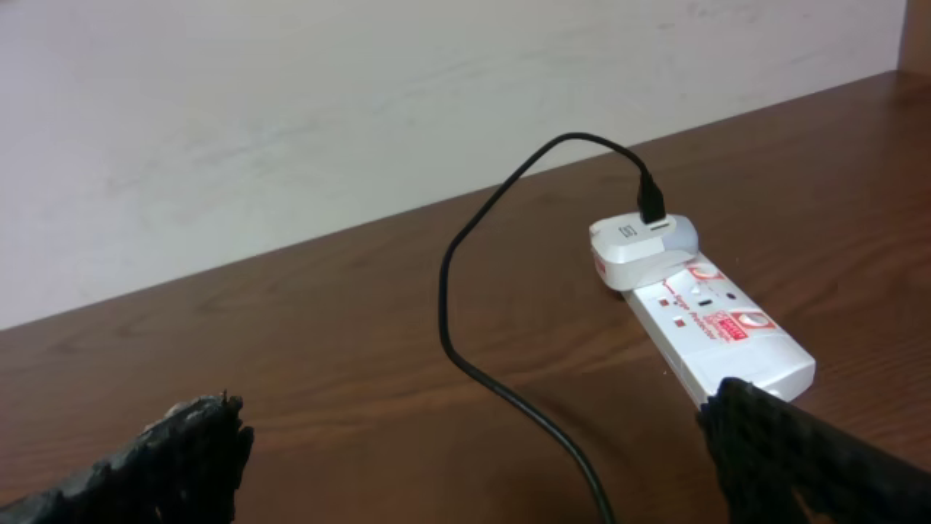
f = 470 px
Input: Is the socket @ [722, 328] on the left or right of the gripper as seen in the photo?
A: right B: left
Output: A
Input: Along the direction of approach, how far does the socket @ [722, 328] lie ahead of the tips?
A: 4.1in B: 6.3in
Output: B
